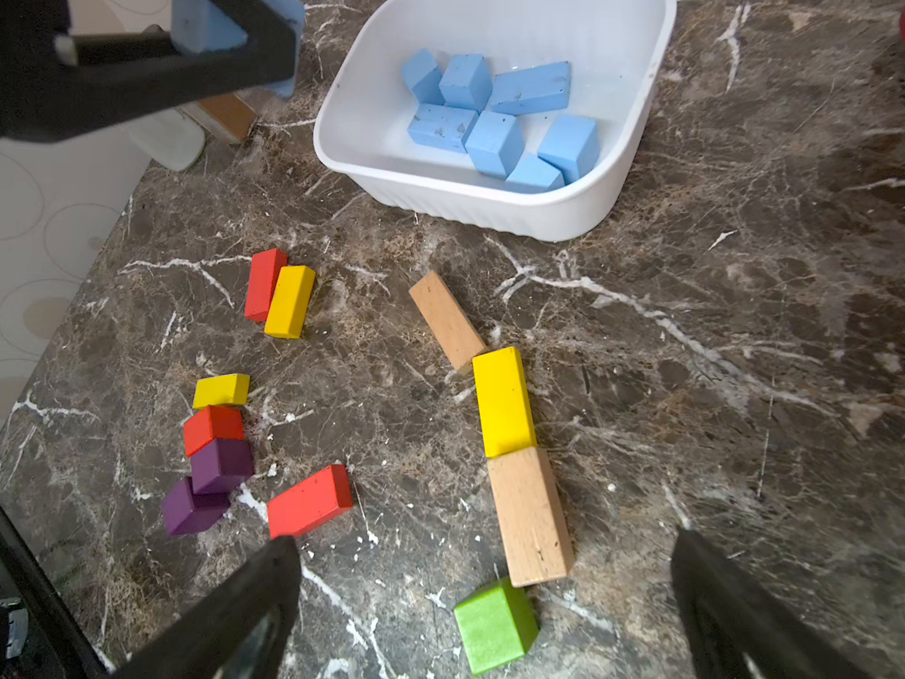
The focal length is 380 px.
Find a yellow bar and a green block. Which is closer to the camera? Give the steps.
Yellow bar: pixel (284, 323), depth: about 32.4 cm
Green block: pixel (495, 621), depth: about 18.9 cm
Depths: 18.9 < 32.4
Closer: green block
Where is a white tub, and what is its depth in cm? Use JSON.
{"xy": [608, 36], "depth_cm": 27.0}
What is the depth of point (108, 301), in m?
0.463
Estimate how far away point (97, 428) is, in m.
0.399
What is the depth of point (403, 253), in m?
0.318
